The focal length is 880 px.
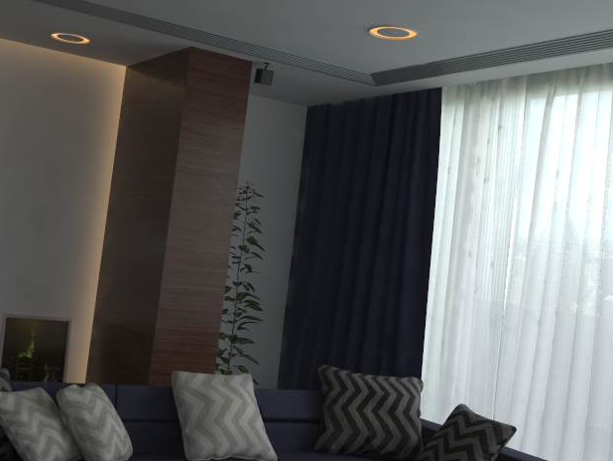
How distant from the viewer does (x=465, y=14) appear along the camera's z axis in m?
4.18

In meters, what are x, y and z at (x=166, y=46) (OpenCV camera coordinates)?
(-0.89, -1.17, 5.47)

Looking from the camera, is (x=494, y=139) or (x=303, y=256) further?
(x=303, y=256)

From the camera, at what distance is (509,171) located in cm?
542

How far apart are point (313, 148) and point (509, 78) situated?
191 centimetres

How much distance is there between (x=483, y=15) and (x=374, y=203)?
232 cm

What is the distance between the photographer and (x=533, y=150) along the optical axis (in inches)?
209

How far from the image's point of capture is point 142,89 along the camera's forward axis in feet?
19.5

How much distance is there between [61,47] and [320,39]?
199 cm

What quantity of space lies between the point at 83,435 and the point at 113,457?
0.17 meters

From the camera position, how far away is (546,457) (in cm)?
500

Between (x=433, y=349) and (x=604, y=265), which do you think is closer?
(x=604, y=265)

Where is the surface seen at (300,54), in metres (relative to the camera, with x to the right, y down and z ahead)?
(-0.04, -1.07, 5.32)

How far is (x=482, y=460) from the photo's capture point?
4.33 metres

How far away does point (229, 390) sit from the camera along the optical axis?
14.3 feet

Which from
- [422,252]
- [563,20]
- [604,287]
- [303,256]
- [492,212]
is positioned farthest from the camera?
[303,256]

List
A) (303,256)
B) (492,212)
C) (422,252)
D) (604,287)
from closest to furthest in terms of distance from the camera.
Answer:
(604,287), (492,212), (422,252), (303,256)

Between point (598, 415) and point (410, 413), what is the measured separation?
963mm

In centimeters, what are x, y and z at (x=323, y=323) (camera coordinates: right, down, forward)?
(13, 69, 664)

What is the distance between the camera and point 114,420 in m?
3.90

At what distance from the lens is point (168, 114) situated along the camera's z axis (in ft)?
18.2

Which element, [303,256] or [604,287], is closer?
[604,287]

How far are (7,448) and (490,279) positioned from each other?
10.1ft
